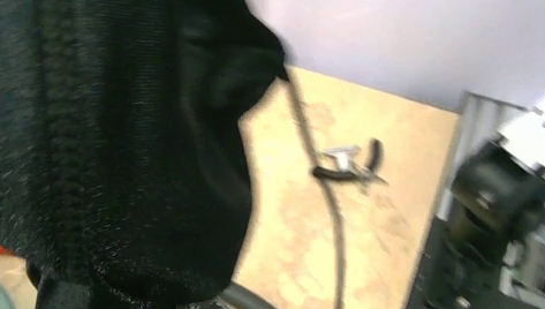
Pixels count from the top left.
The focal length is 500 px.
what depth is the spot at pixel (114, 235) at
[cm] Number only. 8.1
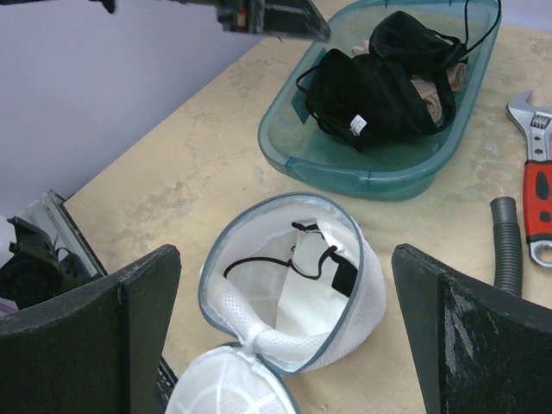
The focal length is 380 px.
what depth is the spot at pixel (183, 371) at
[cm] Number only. 42.6
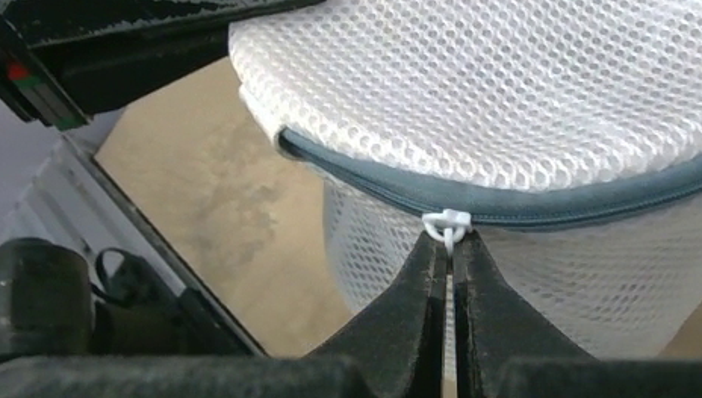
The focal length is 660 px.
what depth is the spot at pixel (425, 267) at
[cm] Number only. 11.6
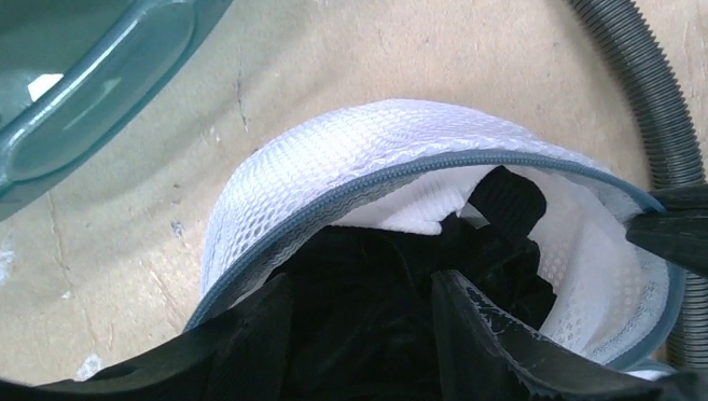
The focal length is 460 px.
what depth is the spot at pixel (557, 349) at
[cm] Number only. 8.4
